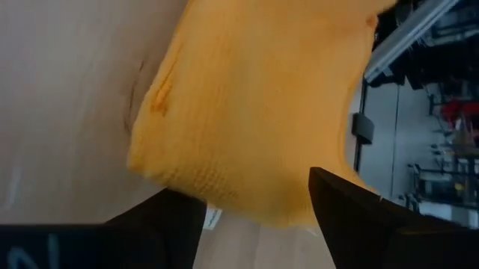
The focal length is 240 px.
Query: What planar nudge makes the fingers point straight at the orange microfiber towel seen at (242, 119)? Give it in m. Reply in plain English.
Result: Go 0.010 m left and 0.026 m up.
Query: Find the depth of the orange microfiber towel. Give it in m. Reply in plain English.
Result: About 0.104 m.
